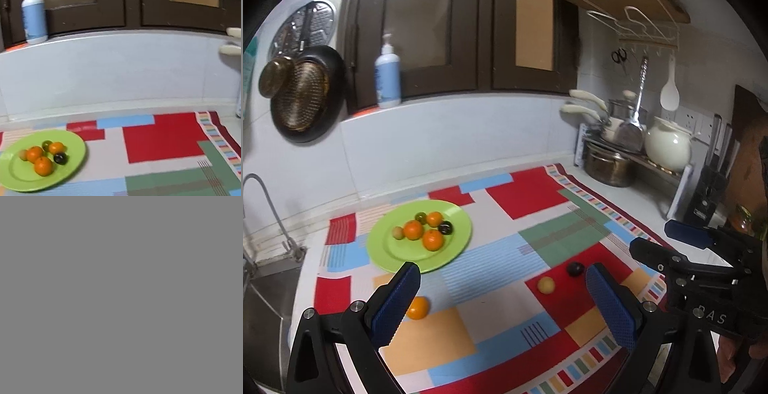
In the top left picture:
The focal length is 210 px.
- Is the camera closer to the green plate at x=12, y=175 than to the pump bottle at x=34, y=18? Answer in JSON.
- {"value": true}
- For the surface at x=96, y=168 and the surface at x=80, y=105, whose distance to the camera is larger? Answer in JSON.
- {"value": "surface at x=80, y=105"}
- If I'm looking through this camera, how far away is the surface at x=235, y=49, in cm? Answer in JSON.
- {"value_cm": 48.1}
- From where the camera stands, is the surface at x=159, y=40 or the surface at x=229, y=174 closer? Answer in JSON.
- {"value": "surface at x=229, y=174"}
